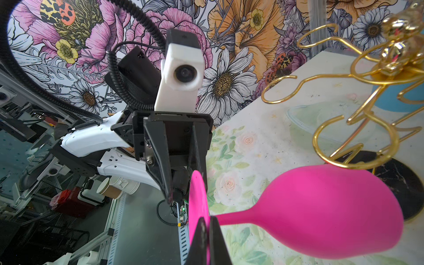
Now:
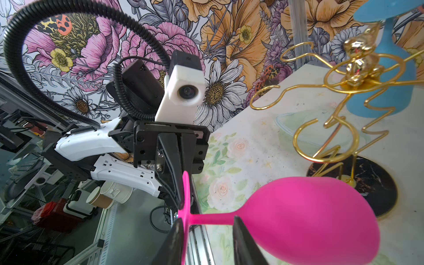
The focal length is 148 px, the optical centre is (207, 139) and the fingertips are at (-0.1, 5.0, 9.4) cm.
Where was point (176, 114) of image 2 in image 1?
[175, 100]
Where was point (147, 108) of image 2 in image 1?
[147, 98]
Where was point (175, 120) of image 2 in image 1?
[174, 108]
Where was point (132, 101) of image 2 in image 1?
[130, 91]
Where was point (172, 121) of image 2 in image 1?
[171, 109]
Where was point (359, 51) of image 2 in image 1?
[401, 32]
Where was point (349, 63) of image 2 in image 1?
[385, 47]
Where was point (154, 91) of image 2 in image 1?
[153, 80]
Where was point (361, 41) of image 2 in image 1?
[404, 19]
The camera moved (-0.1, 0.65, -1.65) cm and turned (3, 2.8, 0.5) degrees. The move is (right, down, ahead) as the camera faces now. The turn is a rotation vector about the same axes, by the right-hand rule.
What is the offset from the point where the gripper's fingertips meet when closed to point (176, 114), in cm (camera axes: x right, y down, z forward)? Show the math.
In image 1: (175, 100)
Lens distortion: small
Corrected for the turn = (175, 100) rotated by (-3, -2.8, -0.5) degrees = (167, 108)
Disparity in x = 167 - 176 = -9 px, too small to triangulate
Depth by eye ~ 18.5 cm
Right of the camera = (x - centre x) * depth / focal length = (176 - 207) * 18.5 / 148 = -3.9 cm
Down from the camera = (y - centre y) * depth / focal length = (114 - 139) * 18.5 / 148 = -3.1 cm
From the fingertips = (right, down, depth) - fingertips = (-3.9, -3.1, 18.5) - (-0.1, 5.0, 9.4) = (-3.8, -8.1, 9.1) cm
If I closed now, would that point be between the fingertips? no
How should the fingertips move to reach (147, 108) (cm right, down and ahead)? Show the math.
In image 1: (147, 98)
Lens distortion: small
Corrected for the turn = (147, 98) rotated by (-3, -2.8, -0.5) degrees = (139, 106)
Disparity in x = 139 - 147 = -8 px, too small to triangulate
Depth by eye ~ 23.6 cm
Right of the camera ~ -9.5 cm
Down from the camera ~ -4.6 cm
From the fingertips = (right, down, depth) - fingertips = (-9.5, -4.6, 23.6) - (-0.1, 5.0, 9.4) = (-9.4, -9.6, 14.2) cm
If I closed now, would that point be between the fingertips? no
